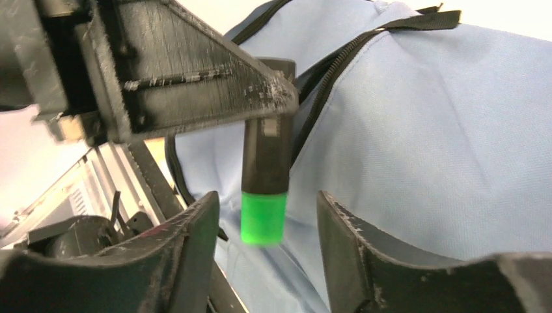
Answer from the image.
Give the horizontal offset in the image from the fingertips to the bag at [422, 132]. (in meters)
Right: 0.087 meters
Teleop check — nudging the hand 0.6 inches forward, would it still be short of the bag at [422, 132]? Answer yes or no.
Yes
